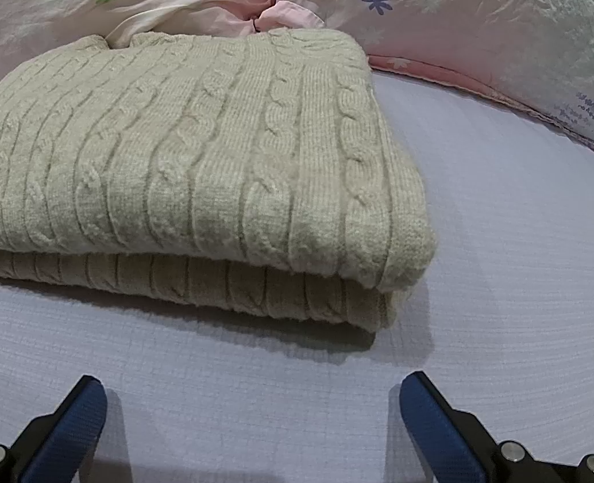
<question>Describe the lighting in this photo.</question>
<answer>The lighting is somewhat dim, with soft shadows on the bed.</answer>
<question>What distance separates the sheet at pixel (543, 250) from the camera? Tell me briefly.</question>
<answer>Around 0.24 m.</answer>
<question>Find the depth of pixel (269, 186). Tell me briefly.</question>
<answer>Roughly 0.13 m.</answer>
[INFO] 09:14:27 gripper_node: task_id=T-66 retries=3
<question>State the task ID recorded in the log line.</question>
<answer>The task ID is T-66.</answer>
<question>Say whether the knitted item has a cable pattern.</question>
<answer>Yes, it does.</answer>
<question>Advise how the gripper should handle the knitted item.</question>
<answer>Grip gently to avoid snagging it.</answer>
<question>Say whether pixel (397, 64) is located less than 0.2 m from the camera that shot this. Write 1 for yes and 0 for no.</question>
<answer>0</answer>
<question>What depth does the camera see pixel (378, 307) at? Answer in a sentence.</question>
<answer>Pixel (378, 307) sits about 0.15 m away.</answer>
